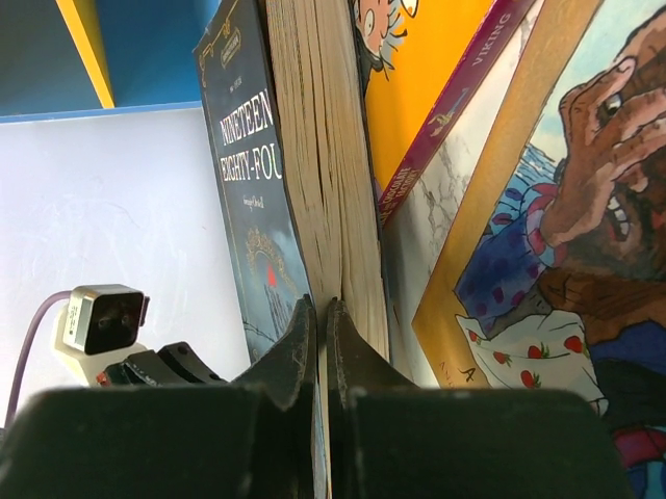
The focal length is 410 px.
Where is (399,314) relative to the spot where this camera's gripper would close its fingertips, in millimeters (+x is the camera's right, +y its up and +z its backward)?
(33, -8, -36)

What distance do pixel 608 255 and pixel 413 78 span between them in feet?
0.23

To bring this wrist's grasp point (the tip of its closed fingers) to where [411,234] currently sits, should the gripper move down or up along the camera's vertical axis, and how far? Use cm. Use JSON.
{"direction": "up", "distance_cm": 2.7}

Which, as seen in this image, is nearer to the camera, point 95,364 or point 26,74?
point 95,364

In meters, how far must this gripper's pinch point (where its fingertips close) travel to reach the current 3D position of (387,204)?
0.05

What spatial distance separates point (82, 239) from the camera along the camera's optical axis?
751 mm

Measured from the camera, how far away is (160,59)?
0.51 metres

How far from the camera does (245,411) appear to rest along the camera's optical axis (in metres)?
0.03

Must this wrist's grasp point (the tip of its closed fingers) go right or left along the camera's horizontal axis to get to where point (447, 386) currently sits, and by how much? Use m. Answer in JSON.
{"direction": "right", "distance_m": 0.043}

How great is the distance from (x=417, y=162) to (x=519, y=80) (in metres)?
0.05

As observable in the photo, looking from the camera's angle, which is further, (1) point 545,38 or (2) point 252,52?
(2) point 252,52

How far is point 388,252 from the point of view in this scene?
0.599 ft

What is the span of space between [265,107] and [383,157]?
0.145ft

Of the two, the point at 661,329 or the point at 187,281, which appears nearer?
the point at 661,329

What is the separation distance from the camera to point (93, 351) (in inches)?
10.67

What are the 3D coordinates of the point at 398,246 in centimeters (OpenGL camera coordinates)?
(2.8, 0.2, -17.3)

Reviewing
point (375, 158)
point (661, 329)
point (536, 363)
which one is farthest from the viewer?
point (375, 158)

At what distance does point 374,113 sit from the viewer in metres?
0.14

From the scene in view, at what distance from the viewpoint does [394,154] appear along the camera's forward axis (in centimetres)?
13.6

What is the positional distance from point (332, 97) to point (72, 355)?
0.809 ft

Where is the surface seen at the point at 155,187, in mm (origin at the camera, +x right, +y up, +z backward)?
(-352, 127, -812)

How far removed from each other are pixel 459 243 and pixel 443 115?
0.04 meters

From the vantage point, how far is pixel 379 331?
0.524 feet

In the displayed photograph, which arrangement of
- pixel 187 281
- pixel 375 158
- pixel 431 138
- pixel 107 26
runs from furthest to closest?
pixel 187 281 → pixel 107 26 → pixel 375 158 → pixel 431 138

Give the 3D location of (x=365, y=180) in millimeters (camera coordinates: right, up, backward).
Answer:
(13, 26, -149)

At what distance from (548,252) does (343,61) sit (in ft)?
0.31

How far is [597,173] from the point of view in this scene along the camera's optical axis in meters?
0.08
